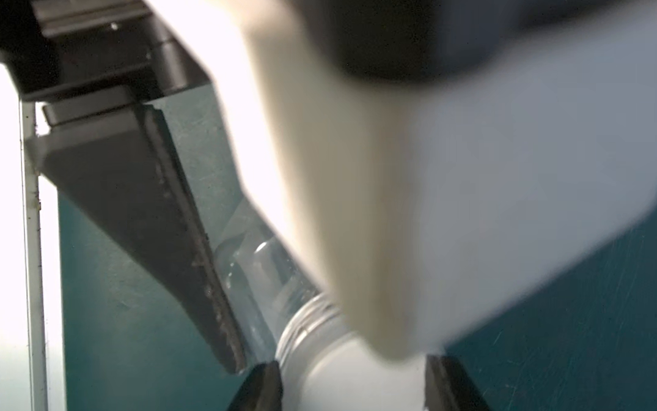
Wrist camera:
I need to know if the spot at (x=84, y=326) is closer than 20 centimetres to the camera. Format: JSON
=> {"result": false}
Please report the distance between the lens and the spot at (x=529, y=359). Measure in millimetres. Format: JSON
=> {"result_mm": 294}
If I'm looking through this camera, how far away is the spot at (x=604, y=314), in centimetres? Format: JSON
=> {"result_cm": 29.4}
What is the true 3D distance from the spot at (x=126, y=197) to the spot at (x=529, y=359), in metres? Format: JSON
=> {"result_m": 0.293}
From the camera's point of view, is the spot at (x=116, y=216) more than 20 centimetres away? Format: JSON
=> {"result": false}
